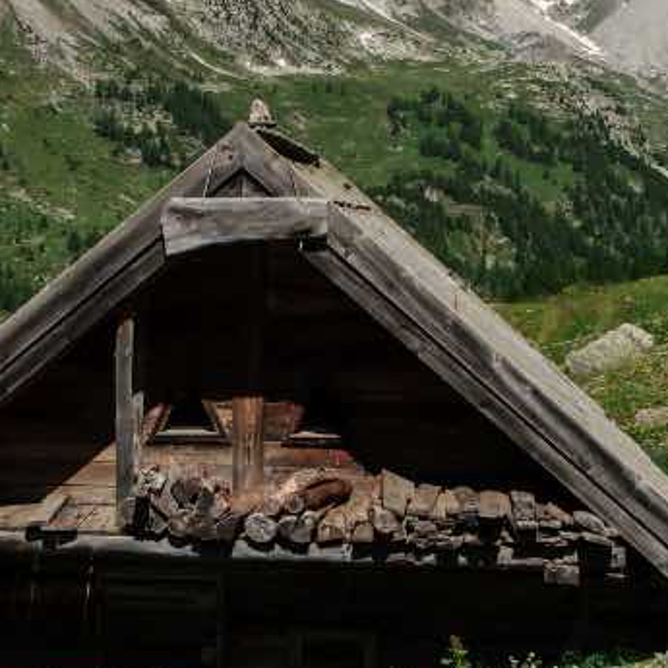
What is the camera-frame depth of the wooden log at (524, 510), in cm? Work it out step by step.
Opposite edges: (523, 491), (526, 535)
Real span parallel to the image plane ≈ 33.4 cm
Span in pixels = √((526 − 523)² + (535 − 491)²) = 44 px
Focal length ≈ 1010 px
Distance from the camera = focal length × real span ÷ span in pixels = 1010 × 33.4 ÷ 44 = 766.7 cm
